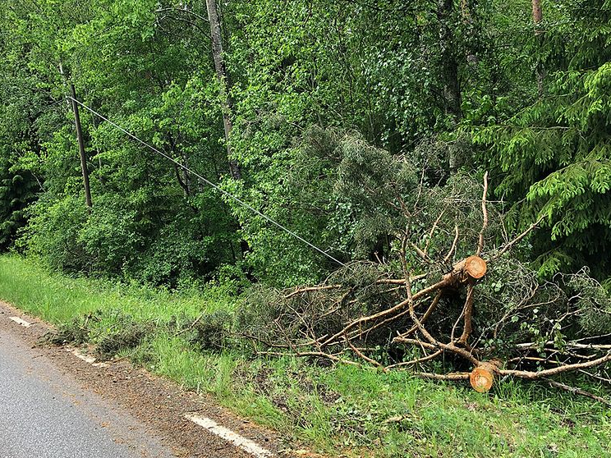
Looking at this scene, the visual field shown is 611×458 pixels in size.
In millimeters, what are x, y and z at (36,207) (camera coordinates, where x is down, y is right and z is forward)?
(-798, -9864, 18906)

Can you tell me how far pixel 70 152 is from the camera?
17750 millimetres

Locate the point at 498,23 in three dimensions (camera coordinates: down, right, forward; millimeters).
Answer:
(-3917, 3653, 10358)

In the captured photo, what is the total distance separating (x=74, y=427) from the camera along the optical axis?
428 centimetres

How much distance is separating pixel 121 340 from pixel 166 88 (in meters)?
10.8

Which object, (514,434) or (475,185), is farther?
(475,185)

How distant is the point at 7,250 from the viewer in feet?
77.2

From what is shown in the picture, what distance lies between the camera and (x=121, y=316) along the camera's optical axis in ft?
24.4

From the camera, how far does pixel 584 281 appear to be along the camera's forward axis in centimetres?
560

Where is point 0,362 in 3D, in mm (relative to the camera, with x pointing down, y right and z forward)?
(1581, -3611, 6075)

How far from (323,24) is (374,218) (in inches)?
176

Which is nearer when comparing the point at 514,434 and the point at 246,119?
the point at 514,434

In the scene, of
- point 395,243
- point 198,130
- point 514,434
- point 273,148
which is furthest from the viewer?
point 198,130

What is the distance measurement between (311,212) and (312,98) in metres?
2.25

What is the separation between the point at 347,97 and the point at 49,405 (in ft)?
26.1

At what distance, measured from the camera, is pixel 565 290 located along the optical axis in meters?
6.07

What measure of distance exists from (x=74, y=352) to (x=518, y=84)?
8.78 meters

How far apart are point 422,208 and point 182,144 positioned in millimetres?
10182

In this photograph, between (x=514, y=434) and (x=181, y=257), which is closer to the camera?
(x=514, y=434)

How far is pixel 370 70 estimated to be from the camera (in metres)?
9.65

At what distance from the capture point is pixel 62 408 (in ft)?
15.4

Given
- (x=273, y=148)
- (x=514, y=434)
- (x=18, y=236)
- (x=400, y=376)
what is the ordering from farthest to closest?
1. (x=18, y=236)
2. (x=273, y=148)
3. (x=400, y=376)
4. (x=514, y=434)

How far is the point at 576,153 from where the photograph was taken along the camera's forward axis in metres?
6.77
